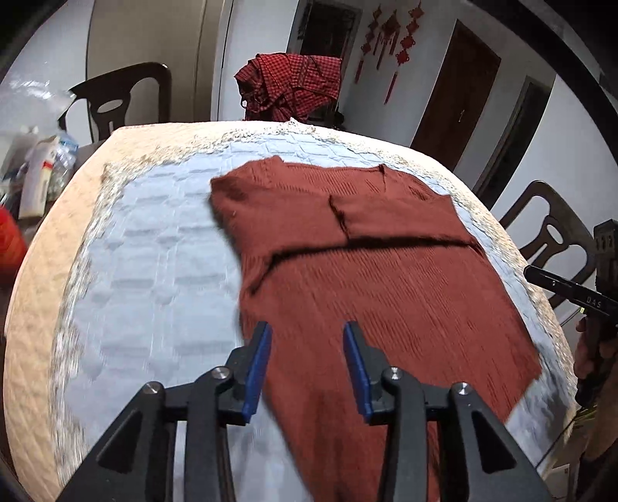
Operator: How far back from the lens is pixel (261,358)? Tell me briefly.
Robot: 9.5 cm from the camera.
Operator: What's the 3D distance pixel (261,358) to pixel (346,256)? Tell me briefly.
Robot: That's roughly 14.4 cm.
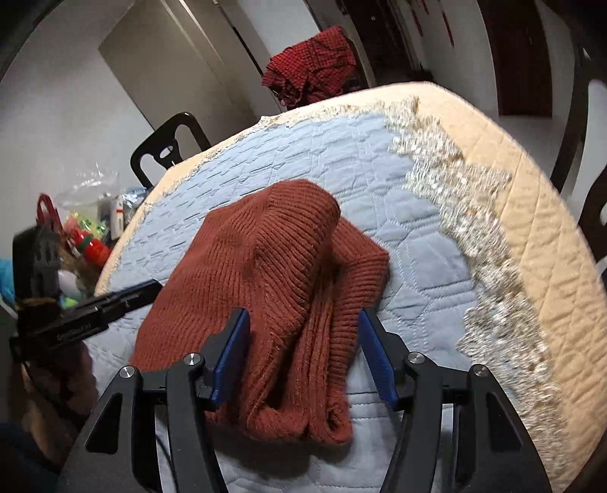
Operator: How far back from the lens is pixel (387,267)? Tell me briefly.
Robot: 14.5 cm from the camera.
Operator: What's the 3D distance pixel (387,267) to pixel (443,164)? Tell me briefly.
Robot: That's roughly 14.1 cm.
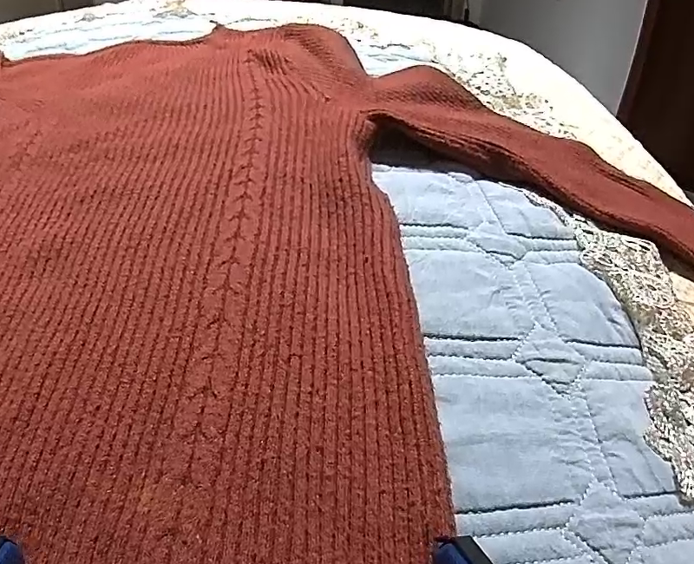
Operator: How far back from the lens is pixel (593,206)? Tell me briefly.
Robot: 25.0 cm from the camera.
Operator: What's the 3D distance pixel (268,266) to pixel (53,272)? Tell me briefly.
Robot: That's roughly 7.4 cm.
